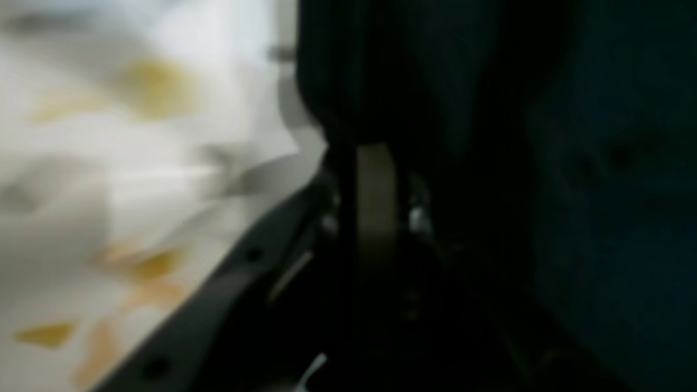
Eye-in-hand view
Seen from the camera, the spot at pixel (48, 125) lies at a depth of 11.3cm.
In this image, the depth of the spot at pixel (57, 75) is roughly 11.1cm.
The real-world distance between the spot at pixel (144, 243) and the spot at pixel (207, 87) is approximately 4.1cm.
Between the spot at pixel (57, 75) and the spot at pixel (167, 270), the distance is 5.0cm.
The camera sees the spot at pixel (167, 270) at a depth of 12.2cm.
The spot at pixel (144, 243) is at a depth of 12.0cm.
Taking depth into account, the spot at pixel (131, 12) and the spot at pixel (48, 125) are 3.2cm apart.
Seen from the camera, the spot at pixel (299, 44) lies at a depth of 11.6cm.
